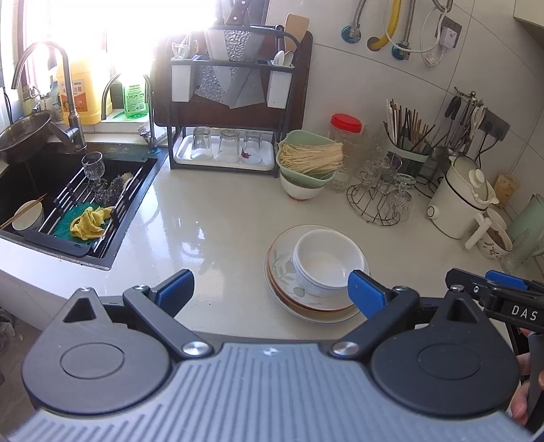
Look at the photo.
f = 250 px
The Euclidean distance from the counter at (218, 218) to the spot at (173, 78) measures 0.332 m.
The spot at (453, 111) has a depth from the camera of 0.619 m.
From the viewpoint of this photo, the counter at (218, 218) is 0.540 m away.
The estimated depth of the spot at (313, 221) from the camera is 0.581 m.
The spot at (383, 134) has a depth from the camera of 0.681 m.
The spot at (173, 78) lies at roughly 0.476 m from the camera.
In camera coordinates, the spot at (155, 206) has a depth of 0.532 m.
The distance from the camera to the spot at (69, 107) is 0.542 m.
